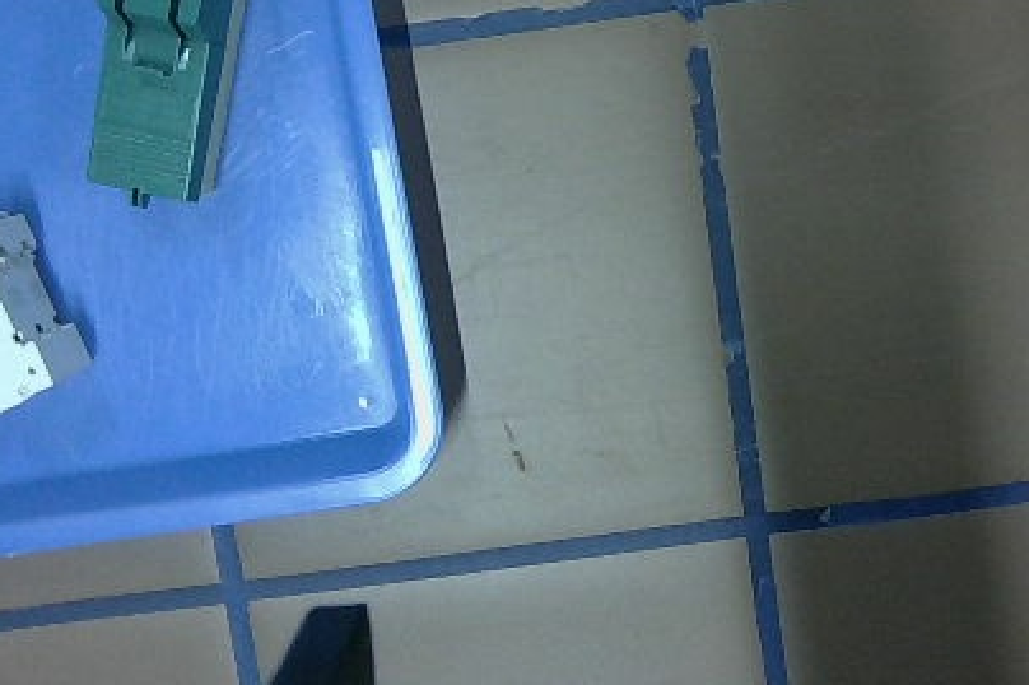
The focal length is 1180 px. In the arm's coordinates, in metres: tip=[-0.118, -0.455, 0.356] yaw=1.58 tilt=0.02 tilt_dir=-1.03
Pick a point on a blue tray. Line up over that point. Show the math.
Blue tray: at (258, 385)
Spot straight below the gripper: (671, 237)
Error right in the image: about -0.185 m
Error up in the image: about -0.065 m
Image right, in the arm's axes = (cos(yaw), sin(yaw)) = (cos(1.58), sin(1.58)) = (-0.009, 1.000)
Image up, in the arm's axes = (-sin(yaw), cos(yaw)) = (-1.000, -0.009)
Move = error right * image right + error up * image up = -0.185 * (-0.009, 1.000) + (-0.065) * (-1.000, -0.009) = (0.067, -0.184) m
Target = tip + move = (-0.118, -0.455) + (0.067, -0.184) = (-0.051, -0.639) m
Length of the move = sqrt(0.067^2 + (-0.184)^2) = 0.196 m
Lined up already (within 0.02 m)? 0.196 >= 0.02, so no
